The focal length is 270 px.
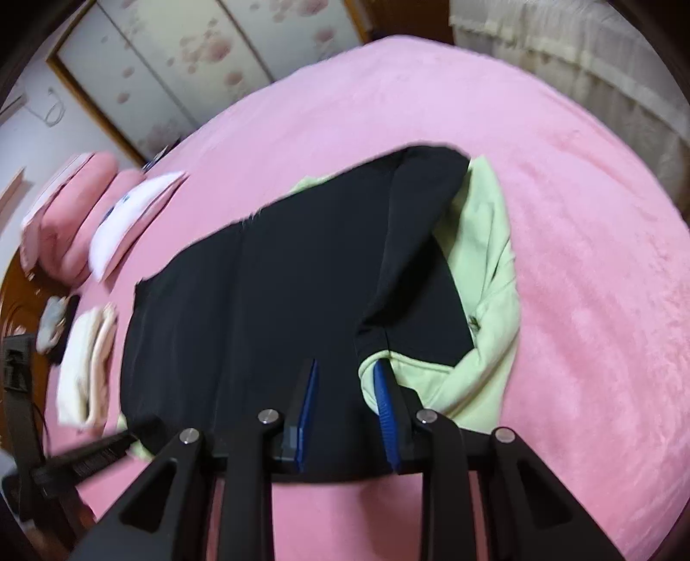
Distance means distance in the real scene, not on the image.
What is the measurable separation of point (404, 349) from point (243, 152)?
22.42 inches

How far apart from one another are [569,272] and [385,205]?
16.7 centimetres

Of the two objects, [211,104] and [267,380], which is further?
[211,104]

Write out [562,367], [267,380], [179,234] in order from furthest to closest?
1. [179,234]
2. [267,380]
3. [562,367]

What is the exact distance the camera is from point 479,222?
169 millimetres

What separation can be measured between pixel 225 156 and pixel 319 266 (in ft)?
1.782

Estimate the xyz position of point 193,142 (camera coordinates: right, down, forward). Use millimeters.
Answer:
(-673, -688, 889)

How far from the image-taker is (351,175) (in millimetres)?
265

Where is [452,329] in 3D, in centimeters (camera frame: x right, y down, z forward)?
(6.5, 2.0, 15.0)

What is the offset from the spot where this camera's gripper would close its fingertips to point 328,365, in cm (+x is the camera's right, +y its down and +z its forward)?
(-1.2, 1.2, 5.4)

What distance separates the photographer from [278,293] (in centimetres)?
23.3

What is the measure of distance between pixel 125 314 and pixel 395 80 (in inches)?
29.84

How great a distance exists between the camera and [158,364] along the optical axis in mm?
264

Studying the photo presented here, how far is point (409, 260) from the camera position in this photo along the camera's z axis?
0.162 meters

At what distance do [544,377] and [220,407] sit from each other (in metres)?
0.255

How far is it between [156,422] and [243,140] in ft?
2.118

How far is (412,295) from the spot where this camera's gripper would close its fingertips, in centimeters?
6.9

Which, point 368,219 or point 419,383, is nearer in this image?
point 419,383

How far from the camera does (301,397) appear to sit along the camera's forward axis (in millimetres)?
90

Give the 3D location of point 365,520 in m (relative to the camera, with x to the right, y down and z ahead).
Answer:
(0.013, 0.144, 0.126)

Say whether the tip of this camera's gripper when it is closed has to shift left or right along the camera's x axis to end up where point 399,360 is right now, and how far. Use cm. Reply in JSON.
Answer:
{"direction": "right", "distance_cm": 3.1}

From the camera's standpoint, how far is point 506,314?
136mm

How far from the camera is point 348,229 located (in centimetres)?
23.3

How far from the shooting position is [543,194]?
0.574 ft

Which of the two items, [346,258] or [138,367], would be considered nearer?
[346,258]

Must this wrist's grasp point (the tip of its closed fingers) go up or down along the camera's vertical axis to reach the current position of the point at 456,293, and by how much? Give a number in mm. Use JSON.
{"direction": "up", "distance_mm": 39}

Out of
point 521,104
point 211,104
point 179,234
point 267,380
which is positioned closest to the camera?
point 267,380
